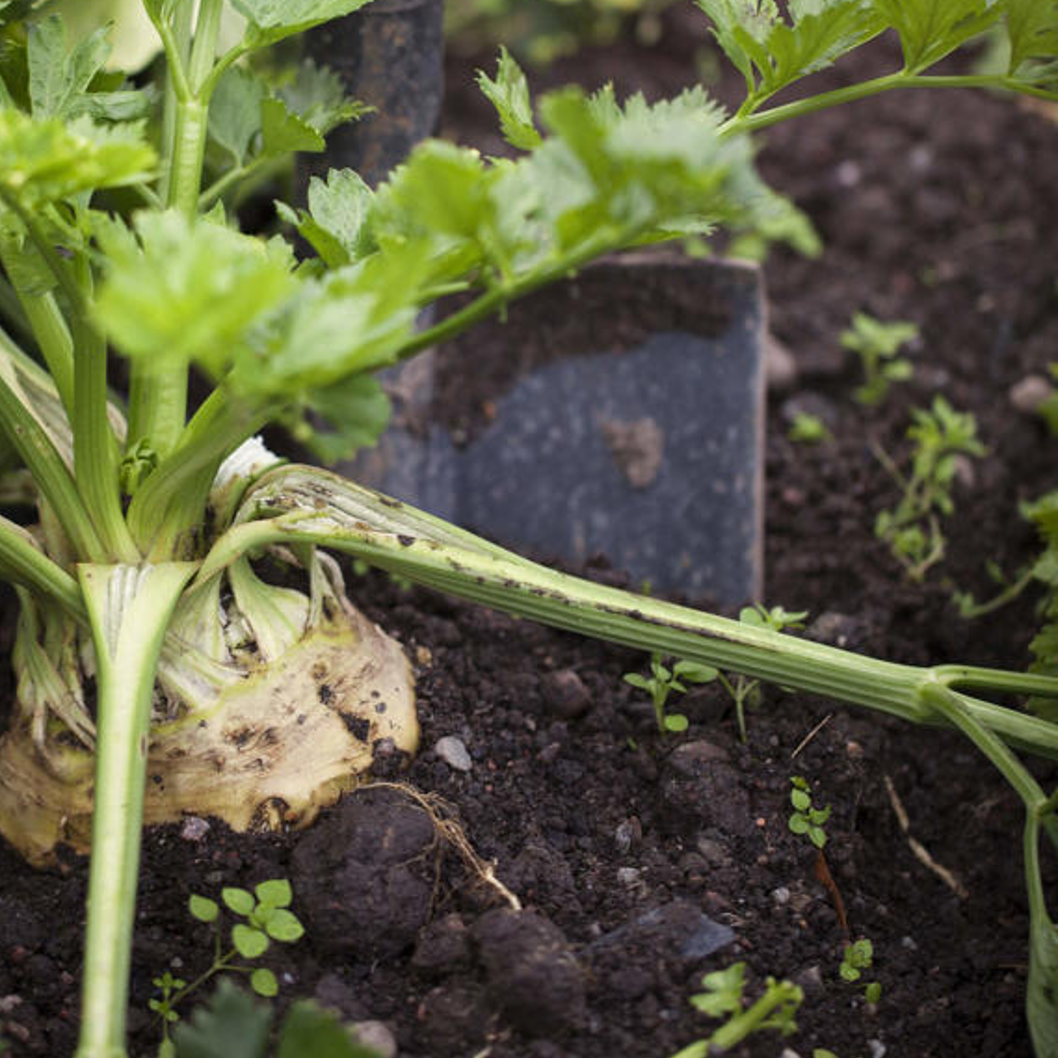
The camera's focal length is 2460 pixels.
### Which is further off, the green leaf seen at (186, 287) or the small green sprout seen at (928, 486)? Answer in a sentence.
The small green sprout is the more distant one.

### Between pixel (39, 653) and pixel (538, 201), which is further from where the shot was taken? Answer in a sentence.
Pixel (39, 653) lies farther out.

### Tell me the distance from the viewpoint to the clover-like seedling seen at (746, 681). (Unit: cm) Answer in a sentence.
Its depth is about 71.7 centimeters.

